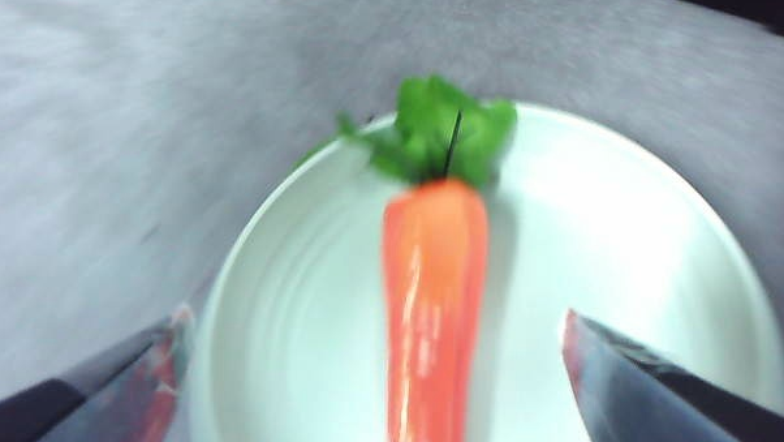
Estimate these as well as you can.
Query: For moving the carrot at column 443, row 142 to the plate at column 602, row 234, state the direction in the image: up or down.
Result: down
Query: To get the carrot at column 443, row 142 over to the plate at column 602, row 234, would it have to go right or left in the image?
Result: right
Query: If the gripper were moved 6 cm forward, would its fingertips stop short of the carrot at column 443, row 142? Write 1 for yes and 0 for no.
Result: 1
